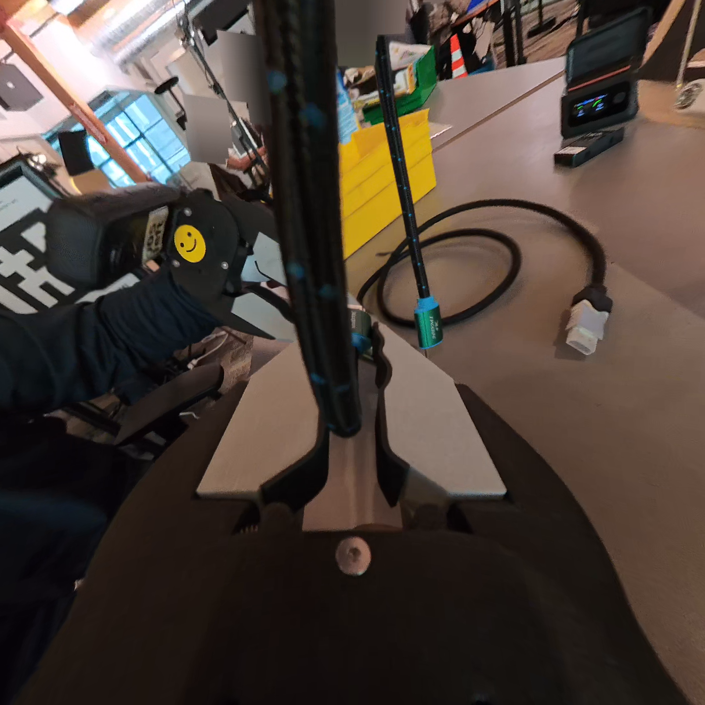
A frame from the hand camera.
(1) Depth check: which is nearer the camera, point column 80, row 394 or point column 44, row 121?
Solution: Point column 80, row 394 is nearer the lens.
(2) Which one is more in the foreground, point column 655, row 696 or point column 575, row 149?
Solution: The closer one is point column 655, row 696.
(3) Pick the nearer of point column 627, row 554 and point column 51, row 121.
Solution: The closer one is point column 627, row 554.
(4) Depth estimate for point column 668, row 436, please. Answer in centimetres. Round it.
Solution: Approximately 15cm.
